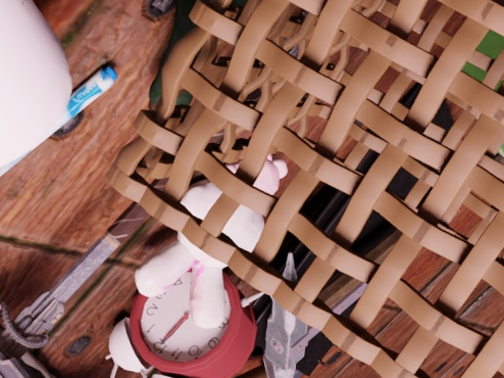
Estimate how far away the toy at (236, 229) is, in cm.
62.5
